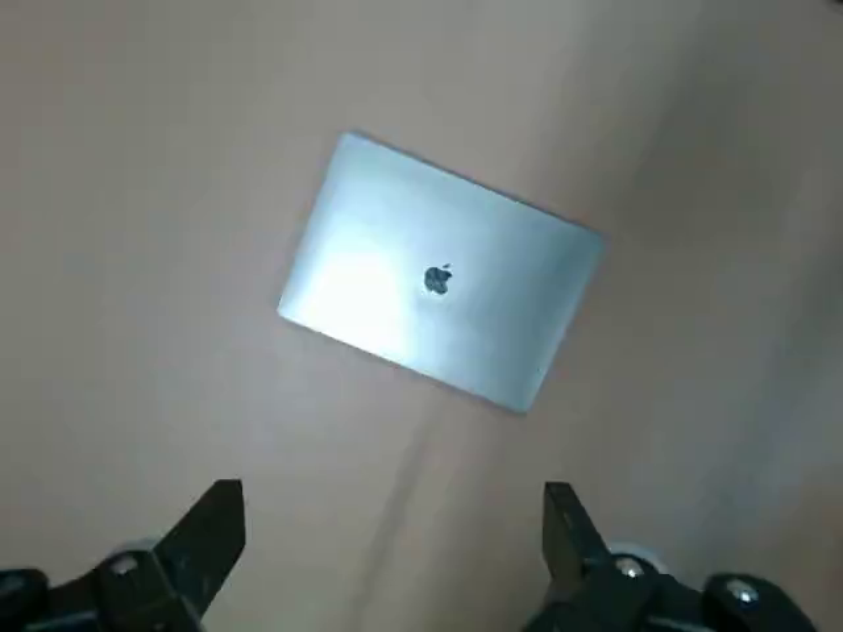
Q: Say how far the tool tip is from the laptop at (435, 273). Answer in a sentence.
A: The gap between the jaw tips and the laptop at (435, 273) is about 16.5 in.
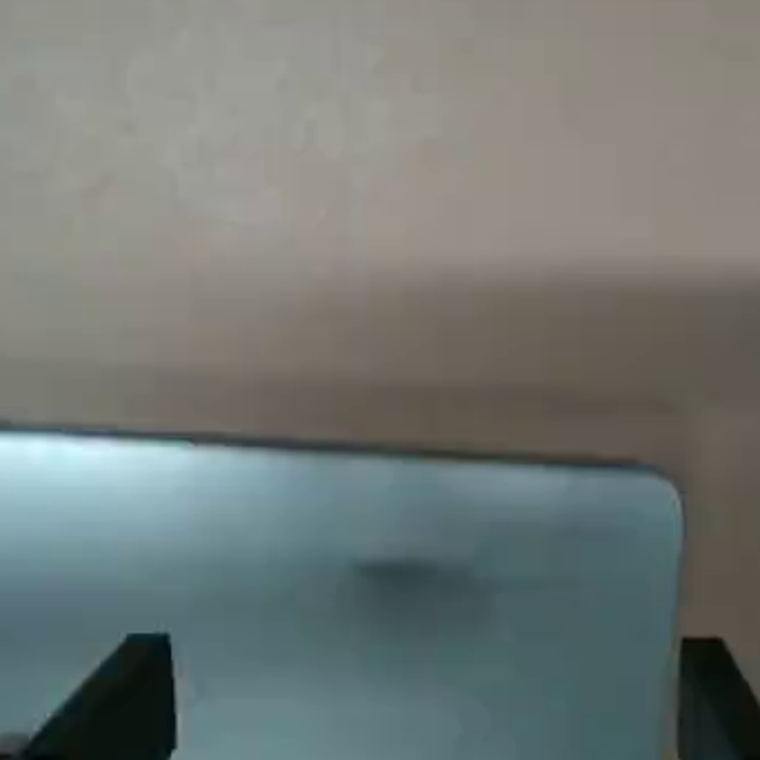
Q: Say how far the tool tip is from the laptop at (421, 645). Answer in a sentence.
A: The gap between the jaw tips and the laptop at (421, 645) is about 2.3 in.
